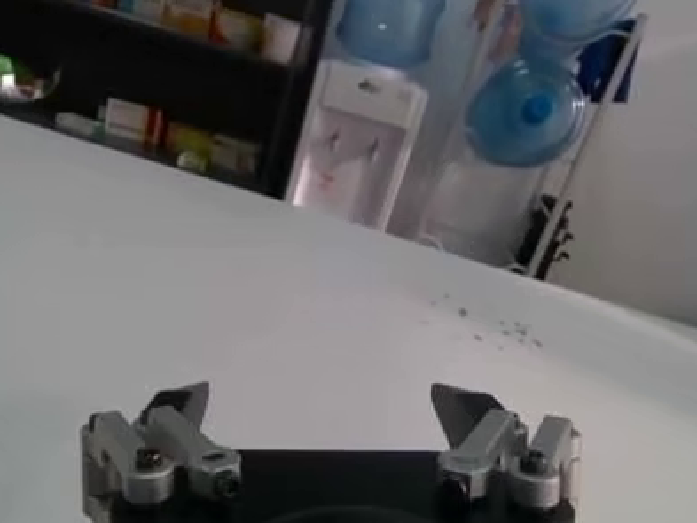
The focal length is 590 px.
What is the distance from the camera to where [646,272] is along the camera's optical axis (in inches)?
78.35

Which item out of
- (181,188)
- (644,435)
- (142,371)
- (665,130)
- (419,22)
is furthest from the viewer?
(665,130)

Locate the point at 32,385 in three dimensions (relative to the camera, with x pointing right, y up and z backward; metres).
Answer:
(-0.172, -0.068, -0.304)

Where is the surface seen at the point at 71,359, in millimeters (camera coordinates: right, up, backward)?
(-164, -58, -333)

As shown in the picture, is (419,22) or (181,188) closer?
(181,188)

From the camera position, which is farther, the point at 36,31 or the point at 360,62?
the point at 36,31

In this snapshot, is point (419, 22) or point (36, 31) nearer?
point (419, 22)

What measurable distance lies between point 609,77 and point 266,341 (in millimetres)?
1358

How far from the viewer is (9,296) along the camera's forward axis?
367mm

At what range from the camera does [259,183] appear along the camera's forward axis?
71.17 inches

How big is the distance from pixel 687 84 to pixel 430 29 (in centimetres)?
80.0

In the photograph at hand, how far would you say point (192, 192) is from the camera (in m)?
0.633

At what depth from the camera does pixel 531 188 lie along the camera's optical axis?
1919 millimetres

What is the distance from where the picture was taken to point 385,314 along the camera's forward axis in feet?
1.667

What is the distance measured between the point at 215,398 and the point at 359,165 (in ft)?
4.279

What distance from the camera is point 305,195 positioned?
1.638 m

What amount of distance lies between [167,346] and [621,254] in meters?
1.887

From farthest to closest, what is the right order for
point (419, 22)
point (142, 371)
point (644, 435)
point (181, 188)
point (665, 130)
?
point (665, 130), point (419, 22), point (181, 188), point (644, 435), point (142, 371)

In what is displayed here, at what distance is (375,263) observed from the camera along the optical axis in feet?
1.981

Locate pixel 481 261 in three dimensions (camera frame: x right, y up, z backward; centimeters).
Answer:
(43.7, 0.0, -201.4)

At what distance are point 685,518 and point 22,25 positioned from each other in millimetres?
2175

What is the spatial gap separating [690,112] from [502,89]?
0.666 m

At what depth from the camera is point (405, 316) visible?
51.5 cm
